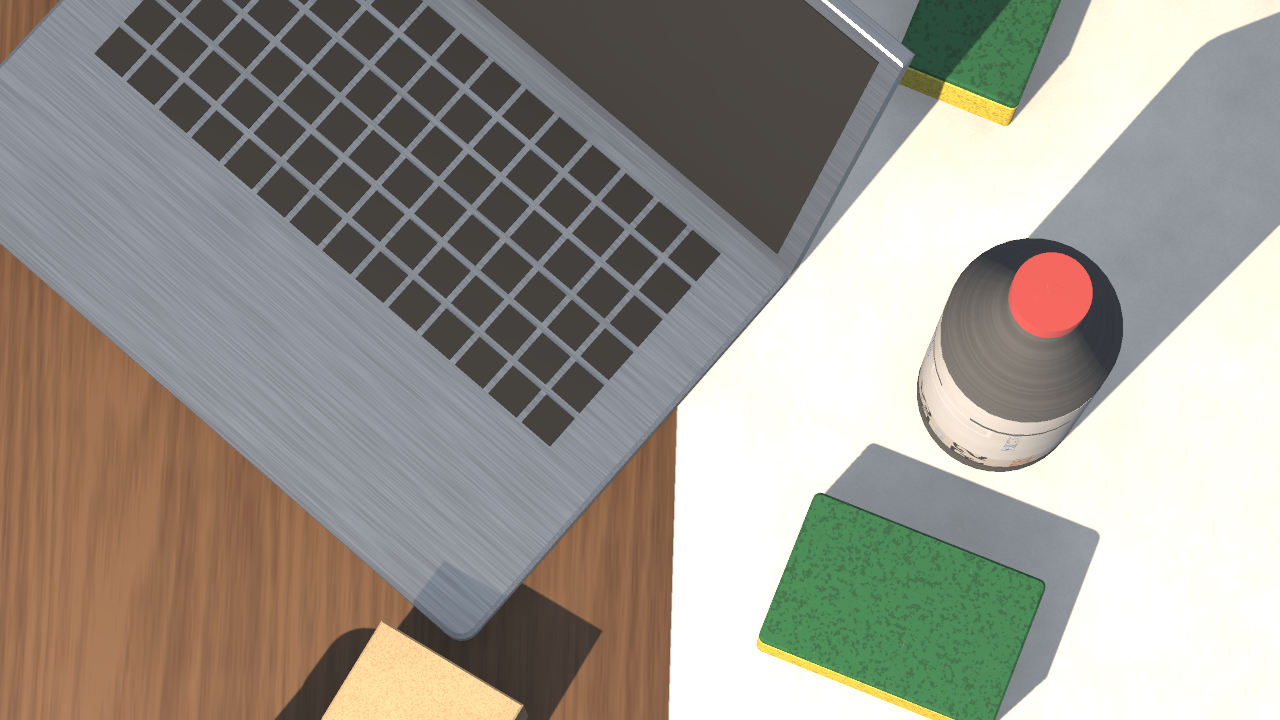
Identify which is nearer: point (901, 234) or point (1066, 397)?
point (1066, 397)

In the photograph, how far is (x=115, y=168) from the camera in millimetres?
1548

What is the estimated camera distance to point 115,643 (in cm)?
152.3

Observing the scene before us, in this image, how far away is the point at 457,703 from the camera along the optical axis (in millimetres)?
1460

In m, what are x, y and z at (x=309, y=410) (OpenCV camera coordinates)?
(-0.141, 0.022, 1.529)

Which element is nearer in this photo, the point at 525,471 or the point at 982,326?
the point at 982,326

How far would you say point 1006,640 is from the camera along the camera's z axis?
1.48 metres

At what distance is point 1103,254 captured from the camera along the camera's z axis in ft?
5.09

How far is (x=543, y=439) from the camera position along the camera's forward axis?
1.52m

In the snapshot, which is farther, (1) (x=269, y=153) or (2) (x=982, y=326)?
(1) (x=269, y=153)

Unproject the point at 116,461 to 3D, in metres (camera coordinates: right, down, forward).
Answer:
(-0.224, 0.043, 1.537)

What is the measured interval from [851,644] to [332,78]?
33.3cm

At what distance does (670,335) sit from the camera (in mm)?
1534

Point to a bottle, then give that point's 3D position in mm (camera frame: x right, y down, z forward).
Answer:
(1018, 354), at (144, -2, 1362)

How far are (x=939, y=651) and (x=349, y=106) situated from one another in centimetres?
34.7

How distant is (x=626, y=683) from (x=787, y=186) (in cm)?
22.2

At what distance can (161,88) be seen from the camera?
155.4 centimetres

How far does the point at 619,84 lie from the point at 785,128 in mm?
98
